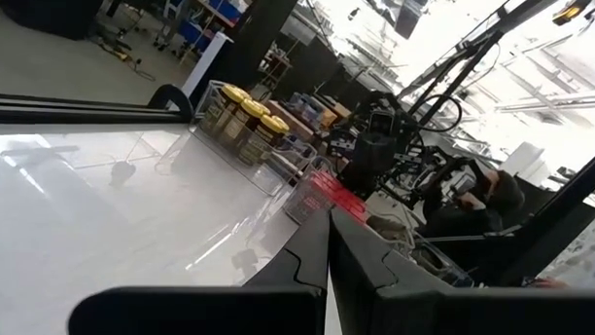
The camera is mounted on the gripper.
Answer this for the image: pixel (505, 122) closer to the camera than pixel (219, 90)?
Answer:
nope
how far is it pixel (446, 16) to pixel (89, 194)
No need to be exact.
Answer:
438 cm
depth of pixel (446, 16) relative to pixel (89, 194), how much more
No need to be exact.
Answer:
343 cm
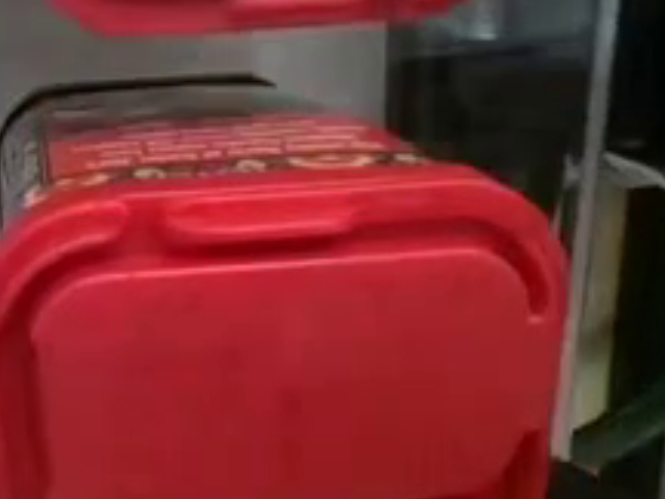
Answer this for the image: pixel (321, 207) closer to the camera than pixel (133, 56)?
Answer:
yep
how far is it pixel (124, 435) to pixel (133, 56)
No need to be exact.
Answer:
11 cm
